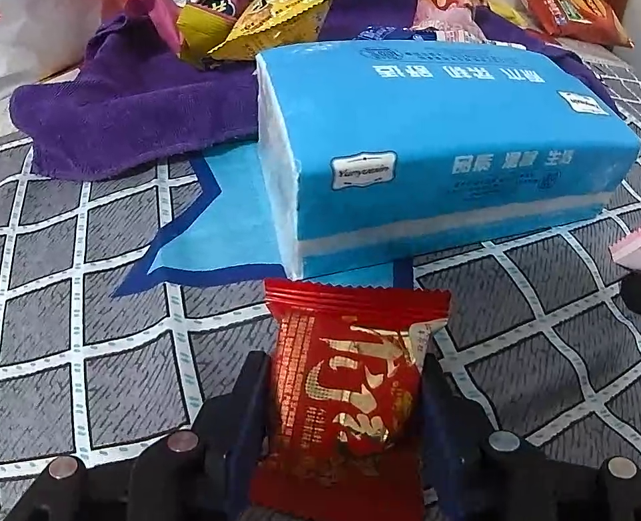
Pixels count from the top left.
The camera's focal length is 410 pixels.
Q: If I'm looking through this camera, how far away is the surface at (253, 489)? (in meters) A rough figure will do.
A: 0.10 meters
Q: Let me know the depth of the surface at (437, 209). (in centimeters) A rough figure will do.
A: 13 centimeters
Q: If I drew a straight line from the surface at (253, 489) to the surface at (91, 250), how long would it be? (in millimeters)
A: 118 millimeters
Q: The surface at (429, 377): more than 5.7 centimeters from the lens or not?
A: yes
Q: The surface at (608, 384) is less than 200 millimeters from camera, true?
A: yes
